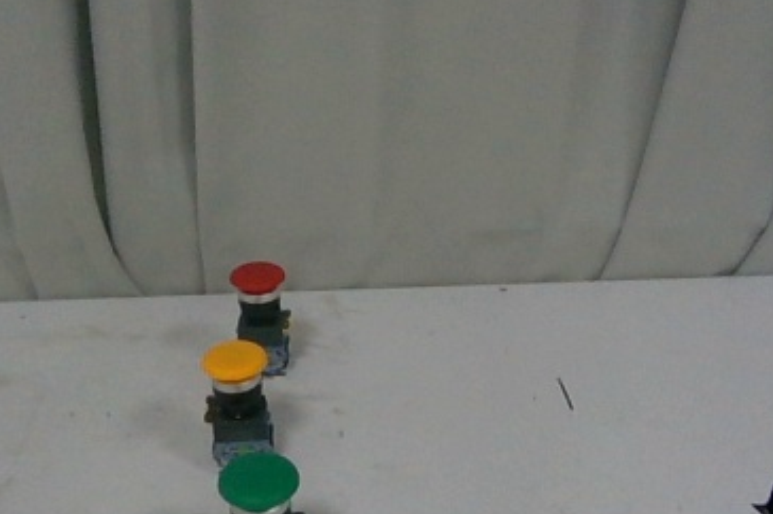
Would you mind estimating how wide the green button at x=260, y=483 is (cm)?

Approx. 3.7 centimetres

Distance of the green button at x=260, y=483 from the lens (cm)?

Approx. 39.6 centimetres

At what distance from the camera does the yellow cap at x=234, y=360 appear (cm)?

Approx. 48.7 centimetres

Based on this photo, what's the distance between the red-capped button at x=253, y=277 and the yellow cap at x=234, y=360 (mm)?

Approx. 111 millimetres

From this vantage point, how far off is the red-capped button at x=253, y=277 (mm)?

Approx. 583 millimetres

